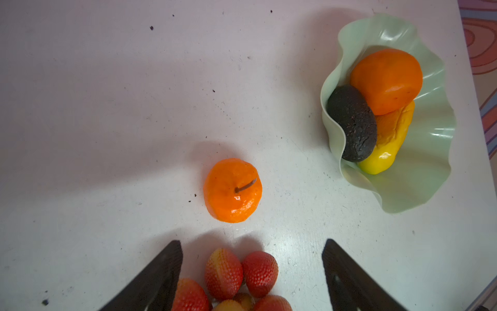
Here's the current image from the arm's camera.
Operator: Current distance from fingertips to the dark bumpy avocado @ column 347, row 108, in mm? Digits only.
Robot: 196
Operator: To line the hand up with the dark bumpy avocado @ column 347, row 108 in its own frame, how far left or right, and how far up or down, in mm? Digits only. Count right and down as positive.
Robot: [121, -38]
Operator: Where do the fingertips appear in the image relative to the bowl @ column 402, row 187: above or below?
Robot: below
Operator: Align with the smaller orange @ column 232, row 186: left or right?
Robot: left
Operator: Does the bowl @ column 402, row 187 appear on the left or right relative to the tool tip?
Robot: right
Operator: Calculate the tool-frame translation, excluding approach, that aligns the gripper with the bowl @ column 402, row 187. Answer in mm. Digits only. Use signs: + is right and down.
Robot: [209, 57]
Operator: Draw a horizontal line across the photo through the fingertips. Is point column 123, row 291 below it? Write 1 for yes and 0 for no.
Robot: 1
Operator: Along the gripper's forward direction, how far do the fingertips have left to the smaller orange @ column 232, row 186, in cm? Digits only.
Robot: 6.6
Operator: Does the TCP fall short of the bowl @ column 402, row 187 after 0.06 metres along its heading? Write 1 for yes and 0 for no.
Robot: 1
